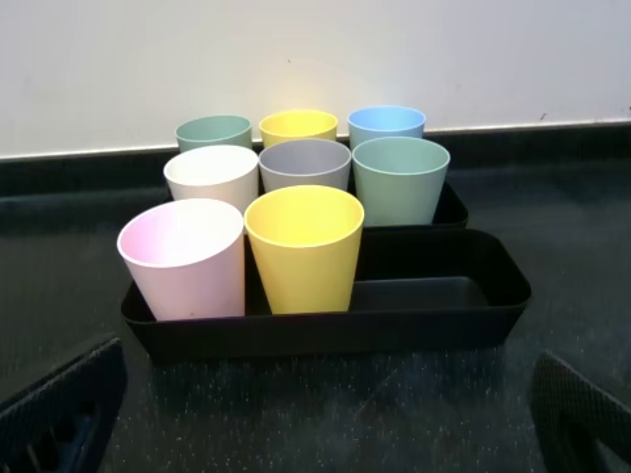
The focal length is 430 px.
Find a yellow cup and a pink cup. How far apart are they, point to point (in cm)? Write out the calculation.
Yellow cup: pixel (304, 218), depth ~ 30.7 cm
Pink cup: pixel (180, 241), depth ~ 29.1 cm
Offset in the image plane ~ 8.6 cm
Depth offset = 30.7 - 29.1 = 1.6 cm
Straight-line distance = sqrt(offset in the image plane**2 + depth offset**2) = sqrt(8.6**2 + 1.6**2) = 8.7 cm
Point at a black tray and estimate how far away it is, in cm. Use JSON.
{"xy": [441, 293], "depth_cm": 33.4}
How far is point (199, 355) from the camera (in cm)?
28.7
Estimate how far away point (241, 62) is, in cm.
46.0
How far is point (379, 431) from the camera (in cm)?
24.3
